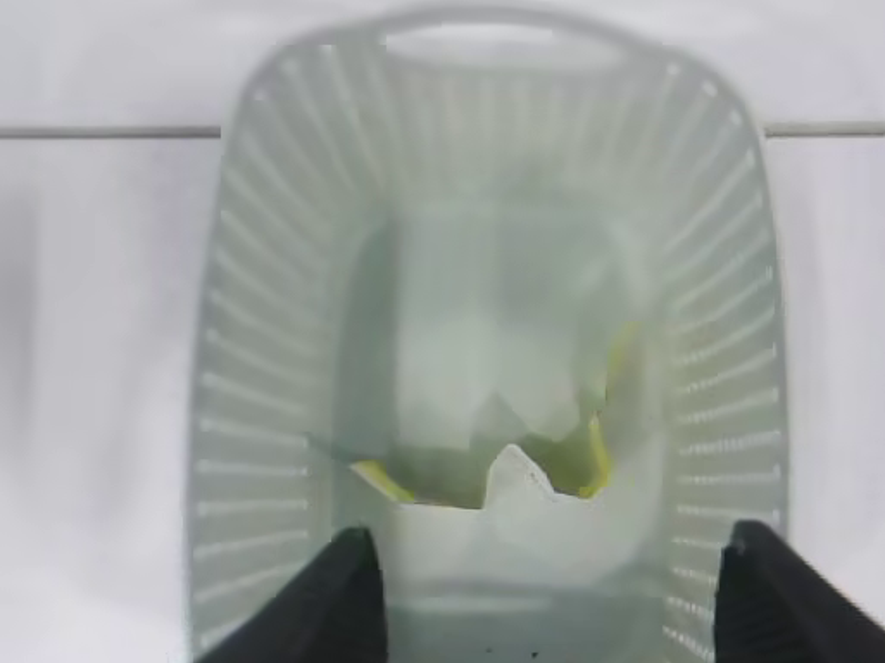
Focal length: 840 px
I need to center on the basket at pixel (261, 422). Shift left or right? For the basket at pixel (261, 422), it's left.
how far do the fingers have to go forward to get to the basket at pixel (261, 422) Roughly 13.4 centimeters ahead of the tips.
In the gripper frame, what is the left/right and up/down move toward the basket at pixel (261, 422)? It's 8.5 centimeters left and 4.9 centimeters down.
